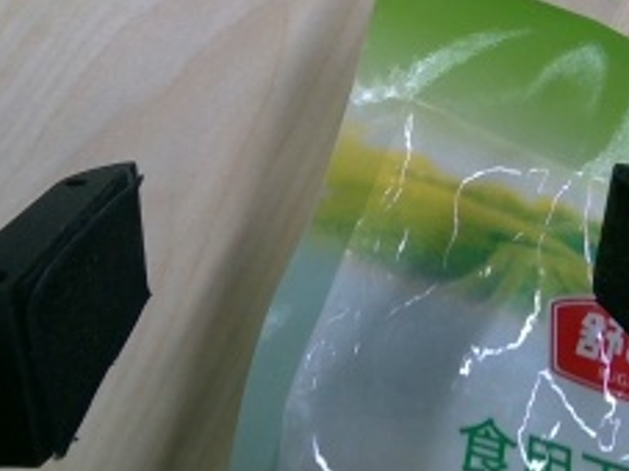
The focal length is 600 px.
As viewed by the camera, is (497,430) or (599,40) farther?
(599,40)

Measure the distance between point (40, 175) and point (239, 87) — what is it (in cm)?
4.9

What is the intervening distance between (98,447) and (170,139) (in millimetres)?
67

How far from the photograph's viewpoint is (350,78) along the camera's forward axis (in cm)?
14.6

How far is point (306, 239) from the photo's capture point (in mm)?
130

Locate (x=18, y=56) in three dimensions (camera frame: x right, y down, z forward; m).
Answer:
(-0.067, -0.041, 0.135)

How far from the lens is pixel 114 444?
12.7cm

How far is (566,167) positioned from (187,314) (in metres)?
0.093

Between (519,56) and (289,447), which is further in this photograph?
(519,56)

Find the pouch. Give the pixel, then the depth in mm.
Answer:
[522,322], 129 mm

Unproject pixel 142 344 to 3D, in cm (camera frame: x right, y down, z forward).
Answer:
(-3.6, 2.3, 13.0)

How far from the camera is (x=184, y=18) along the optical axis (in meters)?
0.142

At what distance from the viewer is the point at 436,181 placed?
5.19 inches

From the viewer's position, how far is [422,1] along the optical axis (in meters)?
0.141

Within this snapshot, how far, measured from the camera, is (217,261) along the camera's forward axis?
0.135m

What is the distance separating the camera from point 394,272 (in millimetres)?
128

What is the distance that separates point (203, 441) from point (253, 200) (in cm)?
5.3
